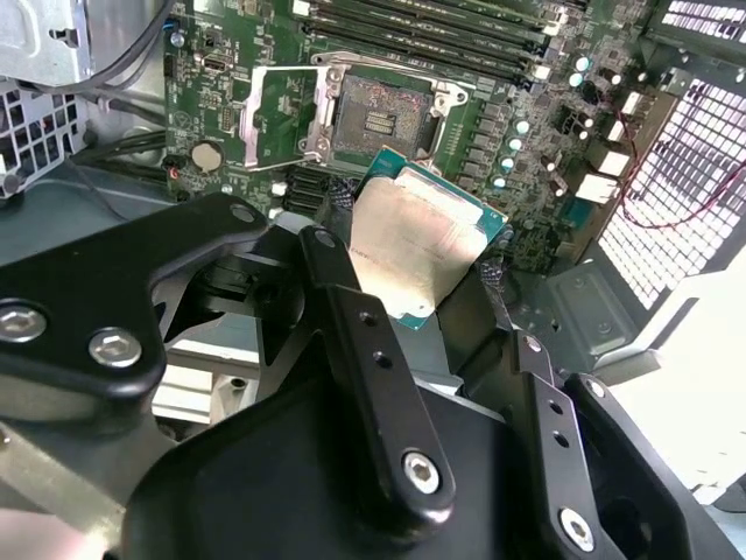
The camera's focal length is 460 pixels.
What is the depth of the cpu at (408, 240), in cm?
14.9
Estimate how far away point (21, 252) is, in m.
0.262
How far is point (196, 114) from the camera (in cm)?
31.1
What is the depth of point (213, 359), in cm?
23.3
